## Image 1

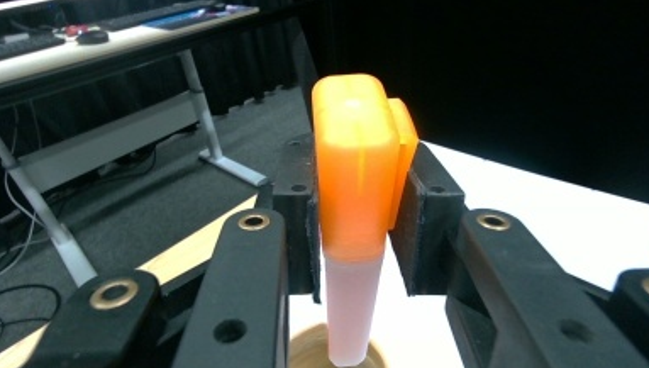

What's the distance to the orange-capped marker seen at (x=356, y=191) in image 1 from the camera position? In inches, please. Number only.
3.4
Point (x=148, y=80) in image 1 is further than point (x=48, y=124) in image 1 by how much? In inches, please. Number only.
10.9
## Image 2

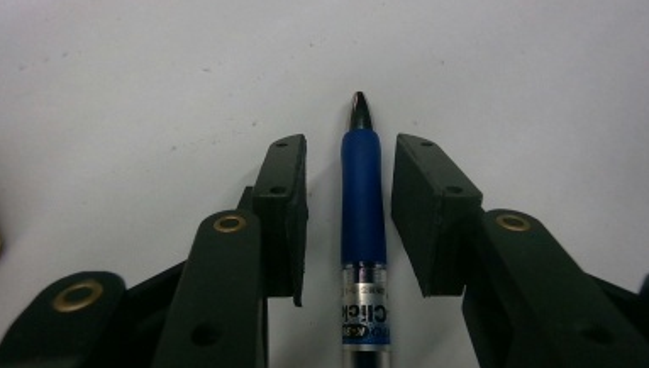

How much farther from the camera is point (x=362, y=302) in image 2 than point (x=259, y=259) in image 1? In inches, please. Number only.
0.9
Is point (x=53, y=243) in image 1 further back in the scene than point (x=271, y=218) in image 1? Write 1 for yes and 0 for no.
1
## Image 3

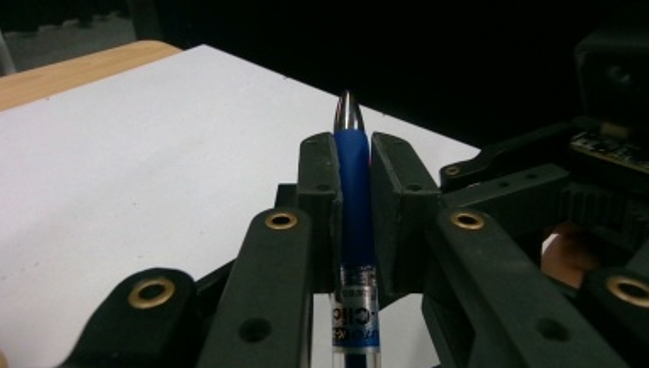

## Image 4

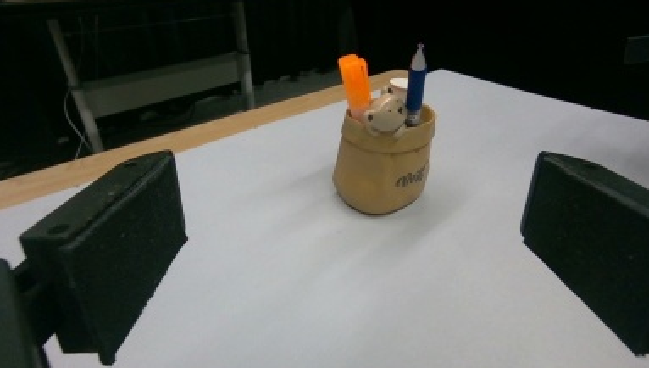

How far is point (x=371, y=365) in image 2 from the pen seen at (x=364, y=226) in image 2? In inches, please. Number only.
1.3
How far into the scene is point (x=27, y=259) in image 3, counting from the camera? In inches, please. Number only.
8.0
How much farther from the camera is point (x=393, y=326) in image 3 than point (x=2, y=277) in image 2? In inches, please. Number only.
4.1
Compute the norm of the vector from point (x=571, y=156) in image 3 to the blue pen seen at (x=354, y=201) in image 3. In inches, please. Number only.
3.4
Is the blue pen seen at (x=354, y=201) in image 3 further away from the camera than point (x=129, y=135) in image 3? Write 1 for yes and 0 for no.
0
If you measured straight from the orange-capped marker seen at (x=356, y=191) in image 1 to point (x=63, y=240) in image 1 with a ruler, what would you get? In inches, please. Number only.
68.0
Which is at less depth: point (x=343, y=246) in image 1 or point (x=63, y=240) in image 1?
point (x=343, y=246) in image 1
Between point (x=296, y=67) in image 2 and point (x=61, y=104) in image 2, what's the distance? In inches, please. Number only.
3.1
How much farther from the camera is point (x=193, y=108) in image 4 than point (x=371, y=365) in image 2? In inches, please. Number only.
82.6
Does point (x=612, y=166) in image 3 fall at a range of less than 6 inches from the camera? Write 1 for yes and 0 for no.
1
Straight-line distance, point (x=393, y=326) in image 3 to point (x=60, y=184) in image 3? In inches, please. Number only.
9.3
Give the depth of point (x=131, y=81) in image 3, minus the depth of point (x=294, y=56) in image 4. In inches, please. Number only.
-86.2
